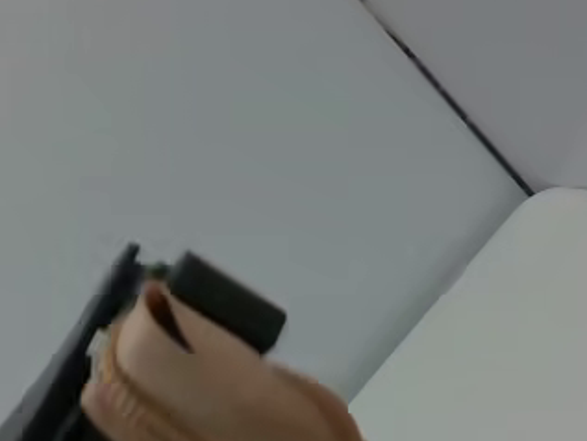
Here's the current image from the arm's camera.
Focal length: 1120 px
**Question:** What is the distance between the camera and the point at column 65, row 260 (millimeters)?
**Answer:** About 704mm.

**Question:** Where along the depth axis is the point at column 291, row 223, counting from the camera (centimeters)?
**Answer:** 76.5cm, roughly.

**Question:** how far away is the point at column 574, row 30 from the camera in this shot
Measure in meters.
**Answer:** 0.615m.

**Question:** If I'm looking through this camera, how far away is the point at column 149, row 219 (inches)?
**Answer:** Somewhere near 28.5in.

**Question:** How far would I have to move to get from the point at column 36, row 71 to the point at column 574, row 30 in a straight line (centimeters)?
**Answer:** roughly 31.6cm

